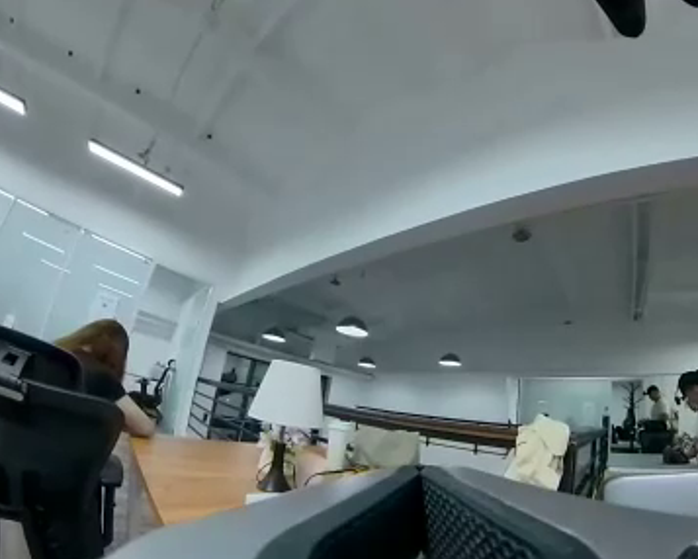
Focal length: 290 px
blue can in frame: no
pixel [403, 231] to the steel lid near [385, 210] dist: not in the image
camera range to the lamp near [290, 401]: 2.4 ft
